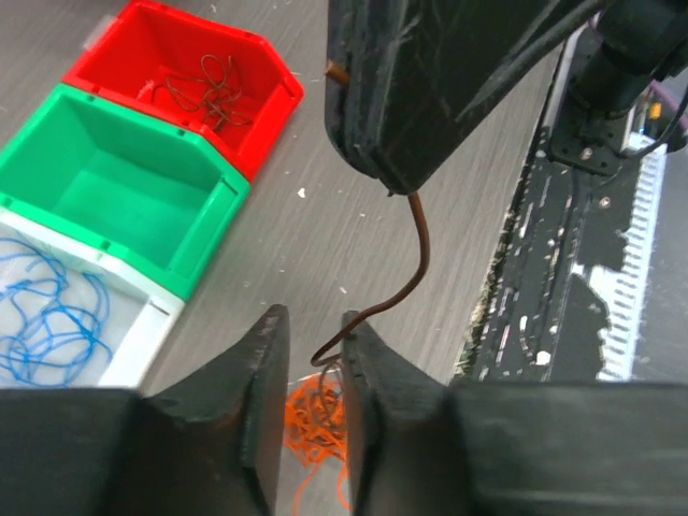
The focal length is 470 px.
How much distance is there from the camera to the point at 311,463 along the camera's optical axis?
0.361 metres

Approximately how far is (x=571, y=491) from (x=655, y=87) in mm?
639

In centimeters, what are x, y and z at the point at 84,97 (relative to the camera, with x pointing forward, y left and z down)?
(38.4, 22.2, -13.8)

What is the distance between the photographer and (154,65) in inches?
19.11

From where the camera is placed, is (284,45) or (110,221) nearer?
(110,221)

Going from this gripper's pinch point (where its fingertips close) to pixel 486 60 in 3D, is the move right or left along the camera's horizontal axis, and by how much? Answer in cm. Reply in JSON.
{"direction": "right", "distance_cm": 2.9}

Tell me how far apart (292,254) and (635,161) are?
37.0cm

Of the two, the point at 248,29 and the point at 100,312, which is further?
the point at 248,29

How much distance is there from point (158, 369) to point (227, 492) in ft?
1.133

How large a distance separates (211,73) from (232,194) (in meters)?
0.160

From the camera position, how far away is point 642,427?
0.034 metres

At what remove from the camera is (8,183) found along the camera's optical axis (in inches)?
14.25

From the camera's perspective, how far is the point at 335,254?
432 millimetres

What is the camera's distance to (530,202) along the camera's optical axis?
469mm

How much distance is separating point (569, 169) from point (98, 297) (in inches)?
18.59

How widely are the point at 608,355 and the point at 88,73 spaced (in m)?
0.525

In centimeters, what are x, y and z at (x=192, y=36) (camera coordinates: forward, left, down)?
(44.1, 14.6, -21.5)

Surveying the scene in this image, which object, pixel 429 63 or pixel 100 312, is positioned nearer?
pixel 429 63

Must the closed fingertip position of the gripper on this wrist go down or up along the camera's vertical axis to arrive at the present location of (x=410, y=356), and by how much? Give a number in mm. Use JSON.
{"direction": "down", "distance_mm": 66}

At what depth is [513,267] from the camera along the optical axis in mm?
441

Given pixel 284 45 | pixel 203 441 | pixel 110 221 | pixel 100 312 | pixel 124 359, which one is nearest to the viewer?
pixel 203 441

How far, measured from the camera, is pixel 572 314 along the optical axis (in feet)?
1.393

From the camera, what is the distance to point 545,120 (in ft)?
1.678

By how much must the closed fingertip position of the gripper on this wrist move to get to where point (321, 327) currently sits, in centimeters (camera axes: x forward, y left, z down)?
(25.5, 0.9, 4.2)

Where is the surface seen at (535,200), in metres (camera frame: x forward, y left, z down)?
(0.471, -0.190, -0.057)

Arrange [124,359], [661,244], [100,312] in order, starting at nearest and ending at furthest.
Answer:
[124,359]
[100,312]
[661,244]

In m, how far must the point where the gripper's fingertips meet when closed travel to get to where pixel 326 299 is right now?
0.265
